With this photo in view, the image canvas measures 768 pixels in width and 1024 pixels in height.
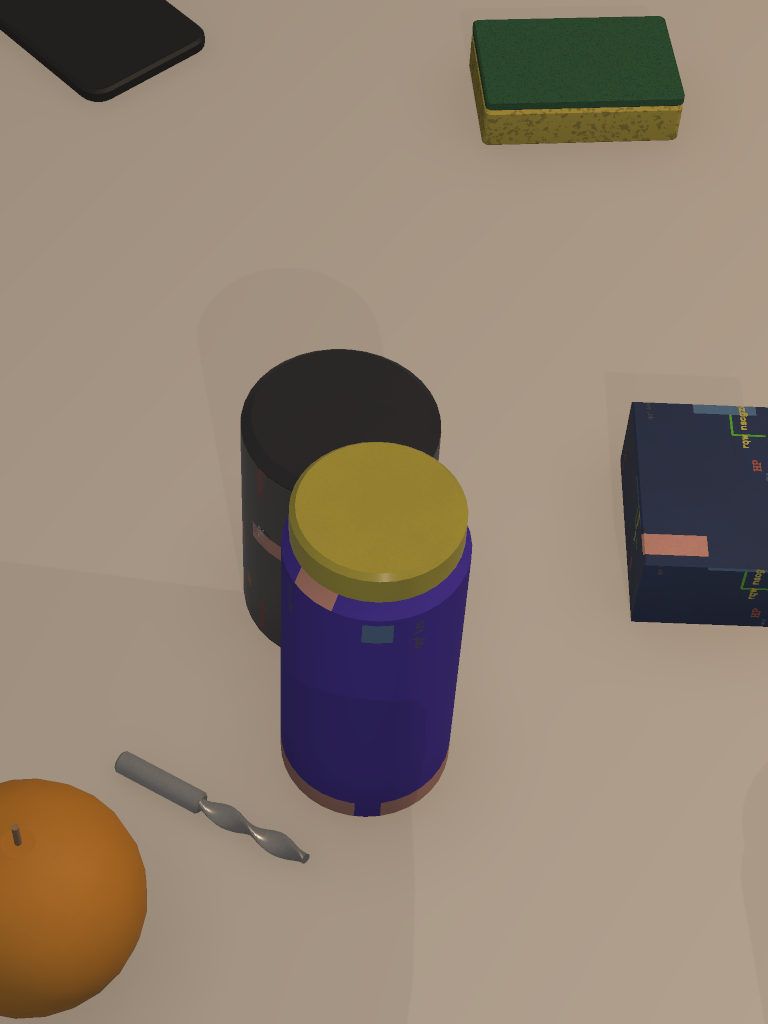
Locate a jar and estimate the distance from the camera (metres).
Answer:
(371, 626), 0.688 metres

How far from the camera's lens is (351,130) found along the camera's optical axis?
3.385 ft

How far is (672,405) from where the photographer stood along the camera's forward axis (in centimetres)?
87.3

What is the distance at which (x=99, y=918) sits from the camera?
2.274 feet

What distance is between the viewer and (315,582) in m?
0.690

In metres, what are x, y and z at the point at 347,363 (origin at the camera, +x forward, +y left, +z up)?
(0.785, 0.014, 0.056)

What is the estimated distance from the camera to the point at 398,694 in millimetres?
722

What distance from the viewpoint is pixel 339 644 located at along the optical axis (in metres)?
0.700

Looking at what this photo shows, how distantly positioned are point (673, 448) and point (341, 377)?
157 millimetres

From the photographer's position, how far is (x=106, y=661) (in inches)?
32.66

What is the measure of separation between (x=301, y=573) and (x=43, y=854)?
0.126m

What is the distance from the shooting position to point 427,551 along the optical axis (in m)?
0.679

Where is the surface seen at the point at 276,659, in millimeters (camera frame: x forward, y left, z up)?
(833, 43, -59)

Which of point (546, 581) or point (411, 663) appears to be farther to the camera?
point (546, 581)

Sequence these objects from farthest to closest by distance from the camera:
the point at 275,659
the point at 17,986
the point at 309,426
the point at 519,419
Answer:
the point at 519,419 → the point at 275,659 → the point at 309,426 → the point at 17,986

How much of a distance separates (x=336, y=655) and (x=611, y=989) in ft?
0.534

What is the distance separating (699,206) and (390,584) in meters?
0.403

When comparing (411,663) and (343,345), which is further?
(343,345)
